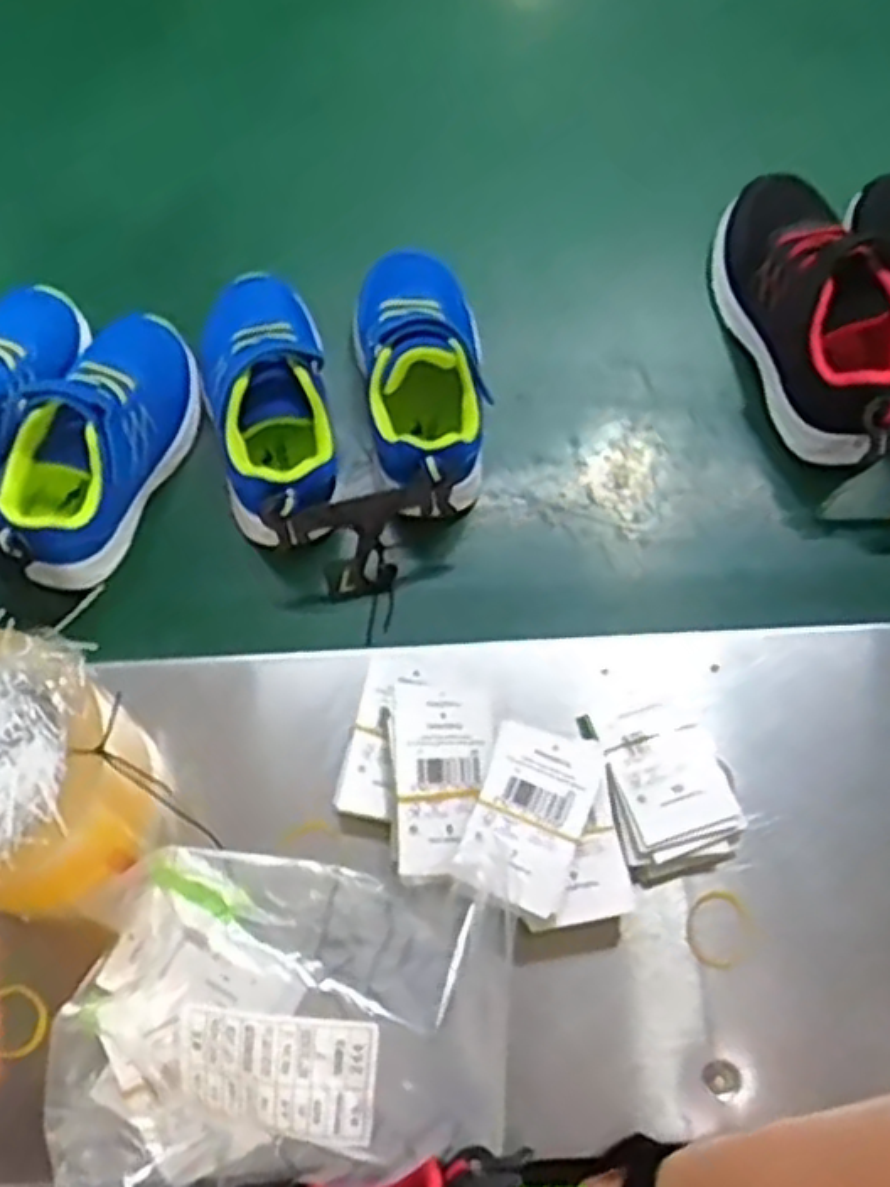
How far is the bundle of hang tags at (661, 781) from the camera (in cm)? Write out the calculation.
Opposite edges: (636, 702), (696, 869)
True size parallel to the image plane: about 8.7 cm
Size in the image = sqrt((696 - 636)^2 + (869 - 702)^2) = 177 px
Focal length: about 1020 px
Distance from the camera = focal length * true size / size in the image = 1020 * 8.7 / 177 = 50.1 cm
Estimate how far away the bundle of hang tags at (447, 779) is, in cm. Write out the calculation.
Opposite edges: (439, 686), (439, 878)
True size parallel to the image plane: about 9.3 cm
Size in the image = 878 - 686 = 192 px
Distance from the camera = focal length * true size / size in the image = 1020 * 9.3 / 192 = 49.4 cm
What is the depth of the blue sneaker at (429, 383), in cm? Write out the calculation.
Opposite edges: (397, 250), (449, 518)
True size parallel to the image plane: about 15.9 cm
Size in the image = sqrt((449 - 397)^2 + (518 - 250)^2) = 273 px
Distance from the camera = focal length * true size / size in the image = 1020 * 15.9 / 273 = 59.4 cm
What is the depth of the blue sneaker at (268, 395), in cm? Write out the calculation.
Opposite edges: (243, 275), (279, 547)
True size parallel to the image plane: about 15.6 cm
Size in the image = sqrt((279 - 243)^2 + (547 - 275)^2) = 274 px
Distance from the camera = focal length * true size / size in the image = 1020 * 15.6 / 274 = 58.1 cm
